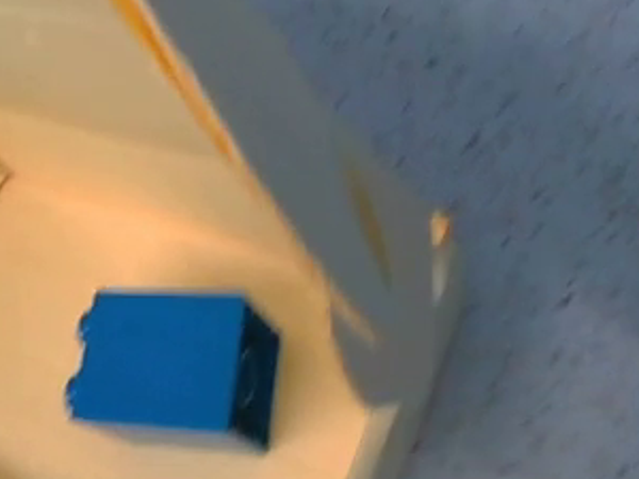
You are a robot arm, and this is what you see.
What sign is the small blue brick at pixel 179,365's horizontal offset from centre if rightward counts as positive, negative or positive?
negative

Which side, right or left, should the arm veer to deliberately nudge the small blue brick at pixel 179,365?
left

